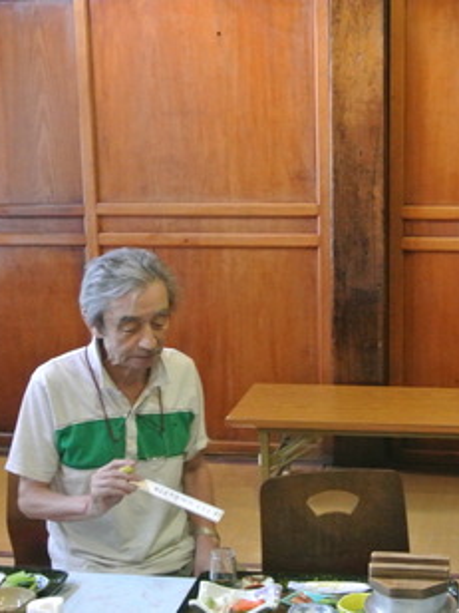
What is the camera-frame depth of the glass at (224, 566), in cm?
154.0
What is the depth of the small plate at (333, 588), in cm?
151.0
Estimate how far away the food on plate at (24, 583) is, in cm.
152.1
